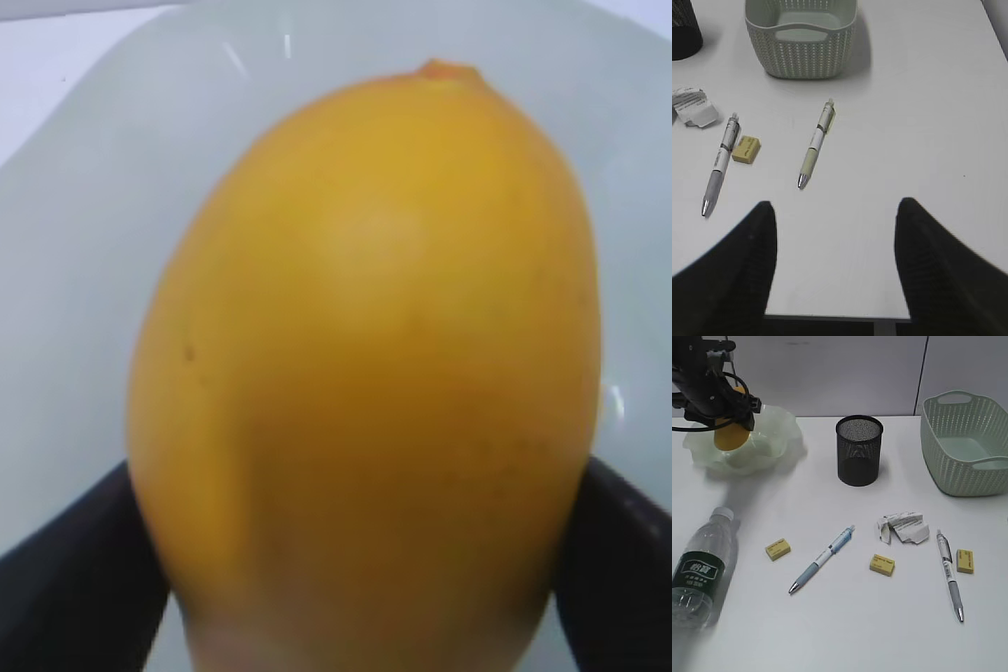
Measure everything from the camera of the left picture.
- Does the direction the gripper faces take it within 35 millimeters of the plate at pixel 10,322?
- No
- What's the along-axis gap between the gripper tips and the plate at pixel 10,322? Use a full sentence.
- Along the tool axis, the plate at pixel 10,322 sits beyond the tool tip by 58 millimeters.
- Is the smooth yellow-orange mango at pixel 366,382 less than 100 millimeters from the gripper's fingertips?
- Yes
